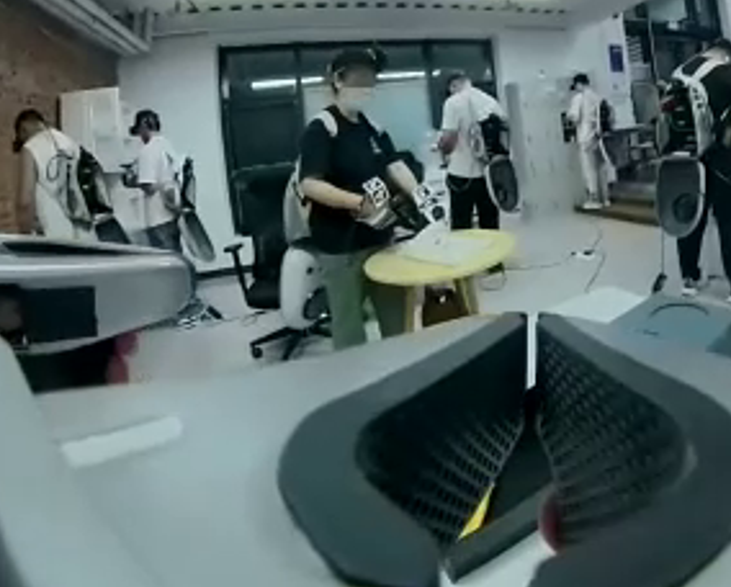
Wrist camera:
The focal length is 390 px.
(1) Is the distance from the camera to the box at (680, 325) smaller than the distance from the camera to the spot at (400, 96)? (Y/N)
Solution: Y
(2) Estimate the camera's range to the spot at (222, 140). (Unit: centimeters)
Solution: 470.8 centimeters
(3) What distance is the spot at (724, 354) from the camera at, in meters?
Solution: 0.373 meters
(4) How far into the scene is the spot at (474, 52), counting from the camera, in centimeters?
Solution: 452.1 centimeters
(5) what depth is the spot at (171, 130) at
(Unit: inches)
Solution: 178.8 inches
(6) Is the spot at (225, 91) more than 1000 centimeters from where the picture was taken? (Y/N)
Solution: N
